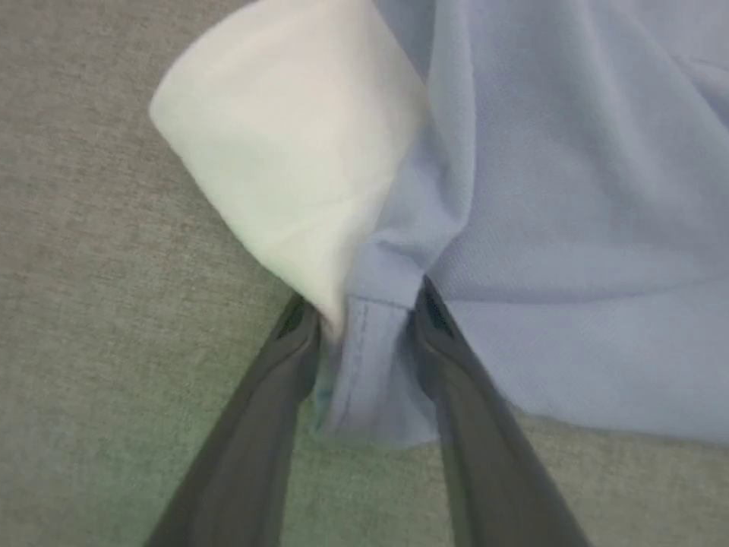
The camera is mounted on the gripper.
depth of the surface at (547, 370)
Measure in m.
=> 0.101 m
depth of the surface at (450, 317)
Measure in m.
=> 0.087 m
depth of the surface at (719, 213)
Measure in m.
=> 0.103 m
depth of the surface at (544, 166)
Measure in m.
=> 0.101 m
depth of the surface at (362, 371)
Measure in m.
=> 0.089 m
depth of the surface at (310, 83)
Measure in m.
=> 0.098 m
